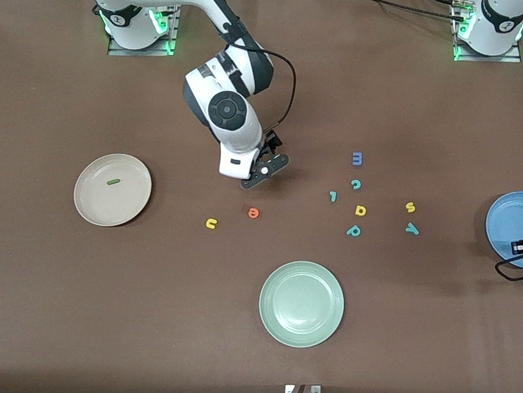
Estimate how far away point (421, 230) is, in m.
1.087
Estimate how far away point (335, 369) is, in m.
0.983
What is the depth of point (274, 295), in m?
1.032
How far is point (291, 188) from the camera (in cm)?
112.8
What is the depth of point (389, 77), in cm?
123.6
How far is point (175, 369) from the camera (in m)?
0.983
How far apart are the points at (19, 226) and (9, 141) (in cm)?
25.5
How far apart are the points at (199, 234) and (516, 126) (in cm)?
90.9
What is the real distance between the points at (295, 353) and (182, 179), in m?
0.531
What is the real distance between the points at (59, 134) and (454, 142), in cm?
109.1
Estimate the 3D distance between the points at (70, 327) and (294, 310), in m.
0.533
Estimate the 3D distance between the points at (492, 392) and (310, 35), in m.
1.059
